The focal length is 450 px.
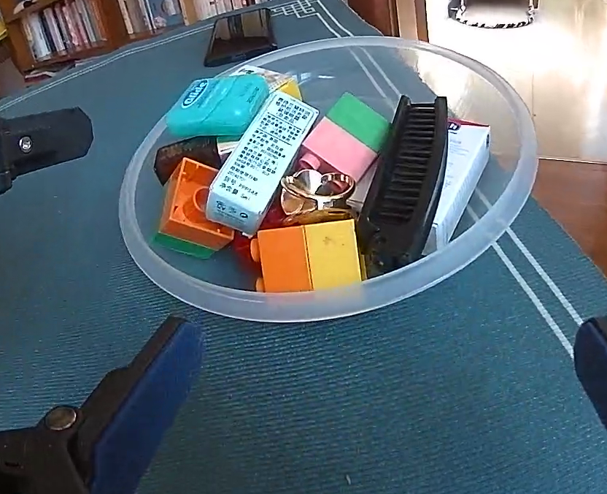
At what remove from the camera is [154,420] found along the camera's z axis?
3.56 inches

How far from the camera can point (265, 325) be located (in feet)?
0.65

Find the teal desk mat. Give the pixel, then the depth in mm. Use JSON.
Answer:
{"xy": [358, 422], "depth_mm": 158}

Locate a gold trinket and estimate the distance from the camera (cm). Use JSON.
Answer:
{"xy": [316, 192], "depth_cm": 18.6}

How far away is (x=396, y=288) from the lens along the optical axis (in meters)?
0.15

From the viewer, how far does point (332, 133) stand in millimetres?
202

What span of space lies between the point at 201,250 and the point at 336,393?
0.299ft

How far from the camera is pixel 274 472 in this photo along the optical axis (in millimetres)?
151

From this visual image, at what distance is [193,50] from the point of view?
48.7cm

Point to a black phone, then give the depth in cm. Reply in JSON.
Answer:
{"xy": [241, 36], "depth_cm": 45.9}

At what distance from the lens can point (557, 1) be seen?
8.837 ft

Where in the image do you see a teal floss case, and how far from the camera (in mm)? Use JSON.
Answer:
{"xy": [216, 106], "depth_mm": 216}

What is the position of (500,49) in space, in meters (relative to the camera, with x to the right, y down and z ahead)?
(1.076, -1.098, 2.154)

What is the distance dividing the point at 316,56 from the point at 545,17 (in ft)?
10.08

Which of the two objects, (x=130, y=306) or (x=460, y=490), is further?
(x=130, y=306)

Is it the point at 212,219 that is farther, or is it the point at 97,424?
the point at 212,219

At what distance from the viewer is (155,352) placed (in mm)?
98

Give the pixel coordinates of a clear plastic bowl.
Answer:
[511, 131]

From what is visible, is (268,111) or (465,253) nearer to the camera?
(465,253)

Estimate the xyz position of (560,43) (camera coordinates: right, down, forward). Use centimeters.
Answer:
(147.0, -117.2, 209.9)

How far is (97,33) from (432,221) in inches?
68.47

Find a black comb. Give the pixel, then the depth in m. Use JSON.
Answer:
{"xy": [402, 175], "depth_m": 0.179}

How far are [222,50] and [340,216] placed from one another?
0.33 metres
